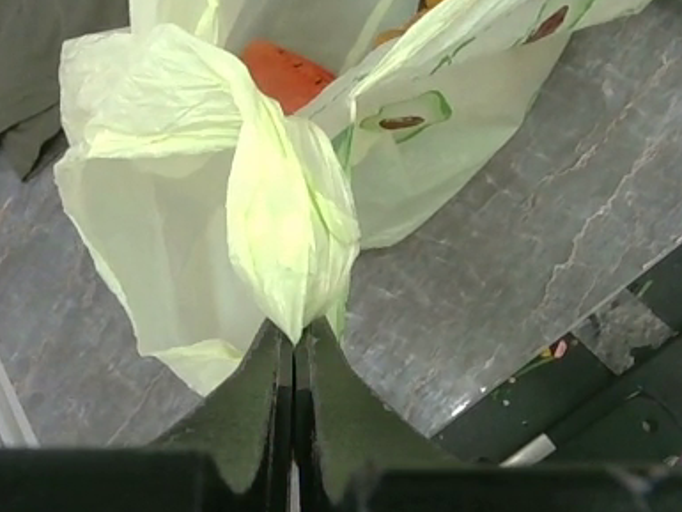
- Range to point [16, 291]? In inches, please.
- 19.7 inches.
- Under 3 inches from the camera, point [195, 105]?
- No.
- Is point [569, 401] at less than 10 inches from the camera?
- No.
